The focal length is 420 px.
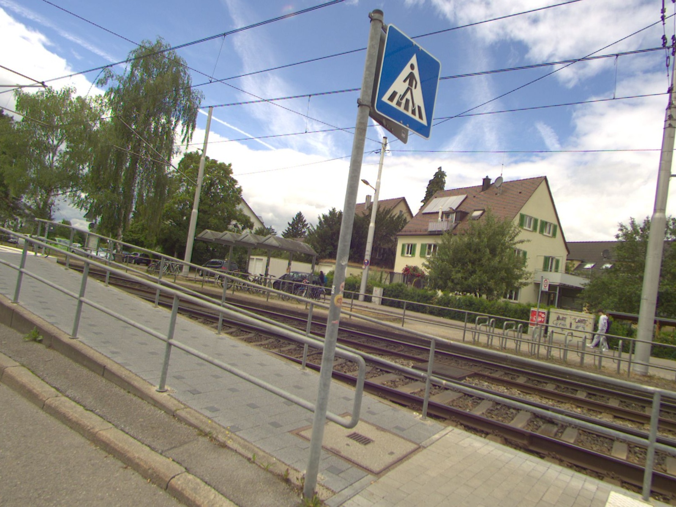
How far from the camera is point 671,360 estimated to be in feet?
59.3

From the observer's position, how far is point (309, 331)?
1129cm

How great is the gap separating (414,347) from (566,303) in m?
30.3

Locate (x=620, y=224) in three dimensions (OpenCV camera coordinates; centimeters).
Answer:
(1797, -180, 2584)

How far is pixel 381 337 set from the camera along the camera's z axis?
12.1 metres

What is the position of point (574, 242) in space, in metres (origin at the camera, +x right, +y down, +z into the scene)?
(30.35, -1.32, 52.22)

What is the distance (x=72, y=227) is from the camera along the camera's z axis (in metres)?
9.76

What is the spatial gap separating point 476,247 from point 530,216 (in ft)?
29.9

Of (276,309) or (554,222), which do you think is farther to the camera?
(554,222)

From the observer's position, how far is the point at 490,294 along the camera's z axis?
25837 mm

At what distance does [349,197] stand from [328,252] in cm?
3986

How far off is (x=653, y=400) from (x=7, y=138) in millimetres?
43174

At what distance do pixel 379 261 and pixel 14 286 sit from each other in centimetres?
4198

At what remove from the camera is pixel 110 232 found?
28072 millimetres

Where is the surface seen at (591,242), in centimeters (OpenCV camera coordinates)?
(3132, -130, 5028)

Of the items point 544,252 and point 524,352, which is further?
point 544,252

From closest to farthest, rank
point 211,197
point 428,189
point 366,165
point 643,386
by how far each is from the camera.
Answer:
point 366,165, point 643,386, point 211,197, point 428,189

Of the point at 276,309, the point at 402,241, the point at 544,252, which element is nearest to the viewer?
the point at 276,309

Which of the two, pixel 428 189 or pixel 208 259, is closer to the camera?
pixel 208 259

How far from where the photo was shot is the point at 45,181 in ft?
114

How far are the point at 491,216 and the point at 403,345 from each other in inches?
787

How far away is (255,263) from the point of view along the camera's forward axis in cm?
4322

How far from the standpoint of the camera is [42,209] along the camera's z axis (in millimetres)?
33782
